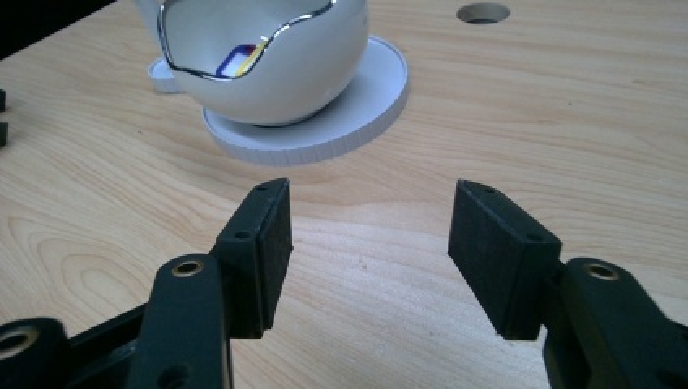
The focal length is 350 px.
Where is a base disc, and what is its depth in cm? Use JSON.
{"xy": [357, 114], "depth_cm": 24.6}
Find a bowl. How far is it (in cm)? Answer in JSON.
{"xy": [268, 73], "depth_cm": 19.0}
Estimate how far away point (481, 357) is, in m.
0.15
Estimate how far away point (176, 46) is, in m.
0.23
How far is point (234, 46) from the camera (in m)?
0.27
